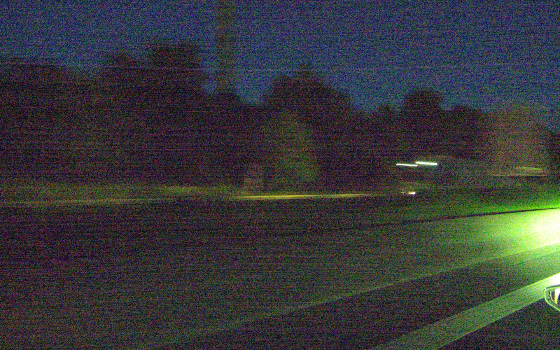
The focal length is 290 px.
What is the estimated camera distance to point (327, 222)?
4.10m

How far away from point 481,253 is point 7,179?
2542cm

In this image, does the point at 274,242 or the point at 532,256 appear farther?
the point at 532,256

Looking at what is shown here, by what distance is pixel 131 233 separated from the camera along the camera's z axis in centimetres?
320

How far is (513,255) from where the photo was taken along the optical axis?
591cm

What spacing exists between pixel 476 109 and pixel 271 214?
74.1 m

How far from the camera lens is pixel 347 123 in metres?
33.7

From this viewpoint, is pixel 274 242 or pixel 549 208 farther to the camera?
pixel 549 208

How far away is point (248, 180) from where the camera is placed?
81.6ft

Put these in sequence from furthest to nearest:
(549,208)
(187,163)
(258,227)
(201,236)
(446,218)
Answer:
(187,163)
(549,208)
(446,218)
(258,227)
(201,236)

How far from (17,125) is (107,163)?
707 centimetres

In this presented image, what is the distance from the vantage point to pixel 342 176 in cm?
3504

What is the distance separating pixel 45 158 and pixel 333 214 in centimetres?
2227

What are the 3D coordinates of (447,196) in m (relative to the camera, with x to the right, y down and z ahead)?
(3.63, 0.41, 6.29)

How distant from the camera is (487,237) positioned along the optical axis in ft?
19.0

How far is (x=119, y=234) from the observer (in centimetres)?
336

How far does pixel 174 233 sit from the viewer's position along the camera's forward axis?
309 centimetres

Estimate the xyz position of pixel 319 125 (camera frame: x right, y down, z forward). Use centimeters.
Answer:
(464, -610, 3551)

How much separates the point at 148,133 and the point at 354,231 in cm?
2312

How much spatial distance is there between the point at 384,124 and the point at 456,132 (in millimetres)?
17412

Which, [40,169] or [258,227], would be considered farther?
[40,169]

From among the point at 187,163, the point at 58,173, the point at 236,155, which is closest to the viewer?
the point at 58,173

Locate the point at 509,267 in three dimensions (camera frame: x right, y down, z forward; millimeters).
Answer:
(4109, 1560, 5180)
